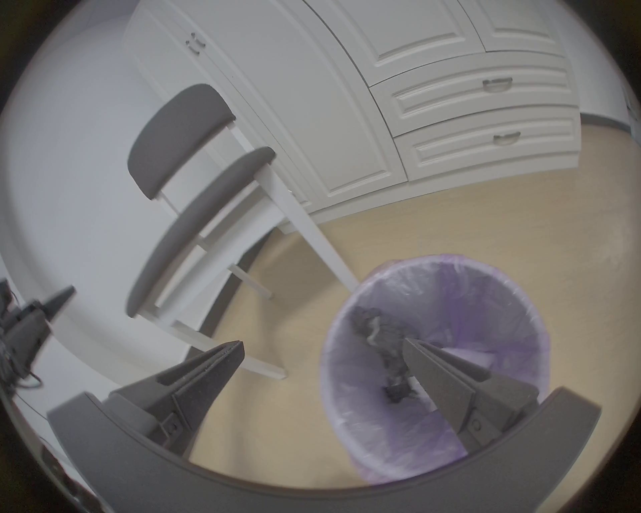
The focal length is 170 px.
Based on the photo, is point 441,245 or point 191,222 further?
point 441,245

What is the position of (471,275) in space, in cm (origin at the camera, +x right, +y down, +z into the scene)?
(16.2, 2.0, 14.9)

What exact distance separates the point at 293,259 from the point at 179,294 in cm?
64.2

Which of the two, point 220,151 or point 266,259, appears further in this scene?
point 266,259

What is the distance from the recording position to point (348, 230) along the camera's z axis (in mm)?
762

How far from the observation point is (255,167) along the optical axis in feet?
0.58

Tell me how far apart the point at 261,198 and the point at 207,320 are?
934 mm

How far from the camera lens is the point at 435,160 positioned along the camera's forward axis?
0.50m

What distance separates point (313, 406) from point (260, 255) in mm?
958

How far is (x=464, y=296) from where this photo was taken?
16.4 centimetres

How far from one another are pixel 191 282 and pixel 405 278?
309 millimetres

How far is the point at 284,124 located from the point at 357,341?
2.397ft

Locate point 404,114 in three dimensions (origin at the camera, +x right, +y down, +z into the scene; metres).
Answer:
(0.265, -0.447, 0.418)

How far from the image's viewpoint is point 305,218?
24.3 centimetres

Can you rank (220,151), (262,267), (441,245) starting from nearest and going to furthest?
(441,245)
(220,151)
(262,267)

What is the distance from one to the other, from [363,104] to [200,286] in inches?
25.85

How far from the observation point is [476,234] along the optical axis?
0.39 m

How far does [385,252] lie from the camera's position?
1.833ft

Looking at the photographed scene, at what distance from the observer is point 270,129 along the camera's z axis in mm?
585

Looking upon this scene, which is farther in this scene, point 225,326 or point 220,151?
point 225,326

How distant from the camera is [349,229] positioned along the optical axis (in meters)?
0.76

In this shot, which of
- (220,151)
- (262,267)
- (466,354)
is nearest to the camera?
(466,354)

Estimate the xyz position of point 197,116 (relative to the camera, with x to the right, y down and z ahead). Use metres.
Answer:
(-0.358, -0.408, 0.348)
